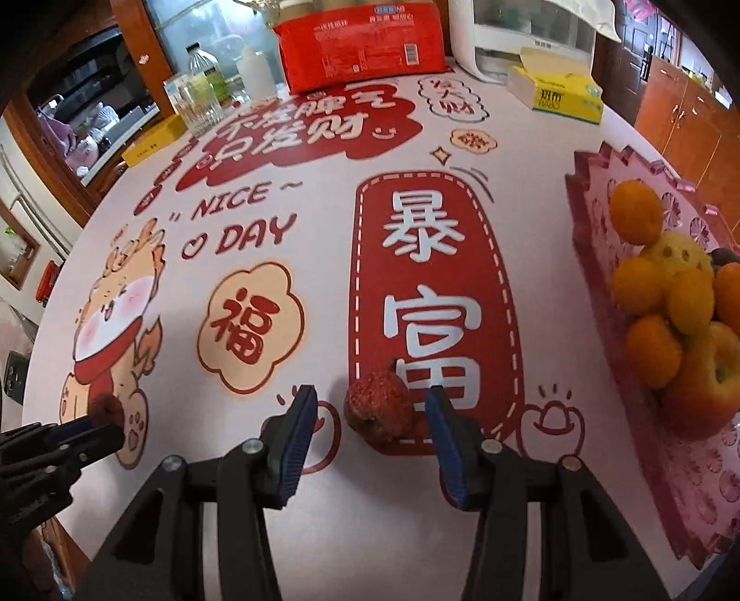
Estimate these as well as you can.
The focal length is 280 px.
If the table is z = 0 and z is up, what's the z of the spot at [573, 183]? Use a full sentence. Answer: Measured up from the table, the spot at [573, 183] is at 2.7 in.
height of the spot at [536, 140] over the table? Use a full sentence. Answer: Measured up from the table, the spot at [536, 140] is at 0.0 in.
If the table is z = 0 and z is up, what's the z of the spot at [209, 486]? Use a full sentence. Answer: Relative to the table, the height of the spot at [209, 486] is 2.7 in.
